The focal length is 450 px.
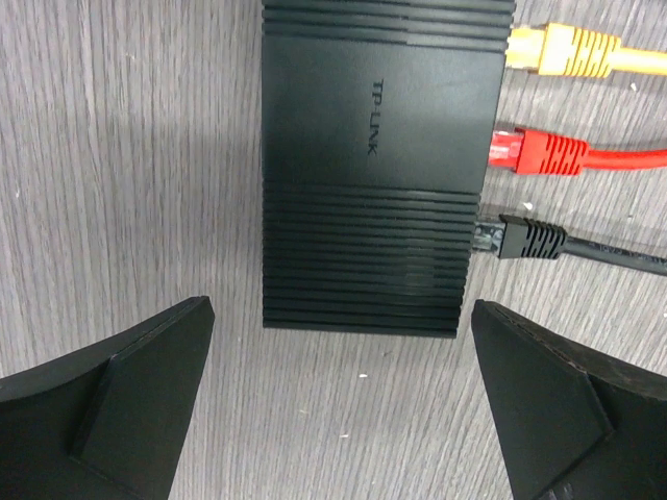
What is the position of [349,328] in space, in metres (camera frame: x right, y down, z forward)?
(0.005, 0.026, 0.148)

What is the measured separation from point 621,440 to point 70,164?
0.570 ft

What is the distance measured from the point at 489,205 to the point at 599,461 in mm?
102

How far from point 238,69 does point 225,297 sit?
8.4 centimetres

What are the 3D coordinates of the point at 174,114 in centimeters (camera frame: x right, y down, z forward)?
(-5.2, -4.5, 15.0)

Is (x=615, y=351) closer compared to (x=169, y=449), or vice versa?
(x=169, y=449)

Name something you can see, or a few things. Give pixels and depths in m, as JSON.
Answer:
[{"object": "red plug", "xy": [538, 153], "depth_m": 0.135}, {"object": "TP-LINK lettering", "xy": [376, 118], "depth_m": 0.124}, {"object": "black plug", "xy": [524, 238], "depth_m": 0.145}, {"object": "yellow plug", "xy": [564, 50], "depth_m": 0.123}]

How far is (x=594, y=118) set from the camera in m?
0.15

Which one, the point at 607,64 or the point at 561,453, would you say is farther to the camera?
the point at 607,64

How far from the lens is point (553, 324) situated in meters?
0.18

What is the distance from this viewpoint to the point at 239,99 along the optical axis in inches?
5.83

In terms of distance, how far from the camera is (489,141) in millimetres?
125

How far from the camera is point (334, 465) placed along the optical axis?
0.21 metres

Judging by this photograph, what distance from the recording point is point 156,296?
6.99 inches

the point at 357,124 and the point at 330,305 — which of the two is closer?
the point at 357,124

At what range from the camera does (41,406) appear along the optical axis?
6.9 centimetres

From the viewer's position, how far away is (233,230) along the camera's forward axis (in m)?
0.17

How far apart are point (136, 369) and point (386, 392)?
0.12 meters
